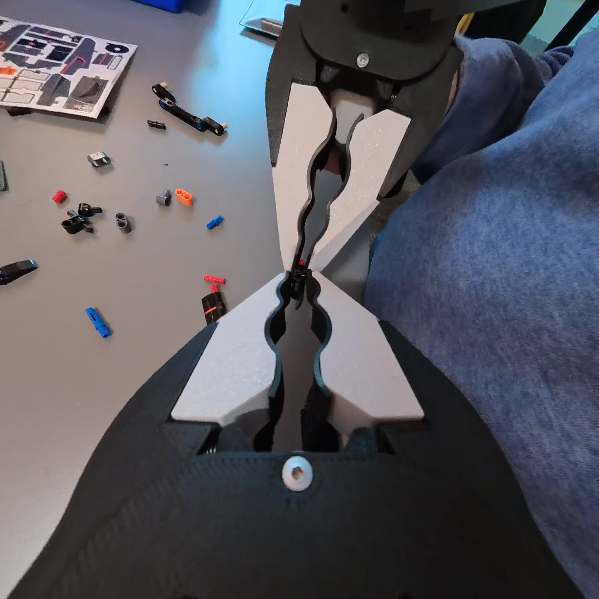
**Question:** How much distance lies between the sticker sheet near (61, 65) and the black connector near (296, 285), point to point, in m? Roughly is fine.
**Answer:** roughly 0.36 m

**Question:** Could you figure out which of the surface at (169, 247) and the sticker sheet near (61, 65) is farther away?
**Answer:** the sticker sheet near (61, 65)

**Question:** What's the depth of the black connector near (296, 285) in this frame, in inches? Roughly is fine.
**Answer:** roughly 6 in

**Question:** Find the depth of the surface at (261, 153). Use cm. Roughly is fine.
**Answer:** roughly 27 cm

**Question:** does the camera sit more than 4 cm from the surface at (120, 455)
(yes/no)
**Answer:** yes

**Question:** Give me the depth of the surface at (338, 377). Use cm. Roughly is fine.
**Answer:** roughly 7 cm

